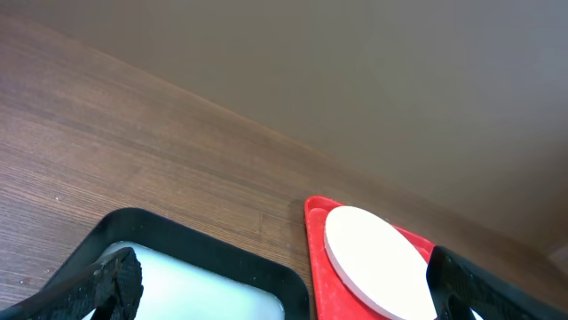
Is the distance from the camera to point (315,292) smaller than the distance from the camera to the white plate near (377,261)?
Yes
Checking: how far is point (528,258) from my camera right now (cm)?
The depth is 77.8 centimeters.
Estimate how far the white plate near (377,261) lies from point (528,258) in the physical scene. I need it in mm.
Roughly 659 millimeters.
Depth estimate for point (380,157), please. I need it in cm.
That's 67.2 centimeters.
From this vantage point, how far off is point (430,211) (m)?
0.705 meters, roughly.
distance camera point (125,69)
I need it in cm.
Maybe 52.2 centimeters.
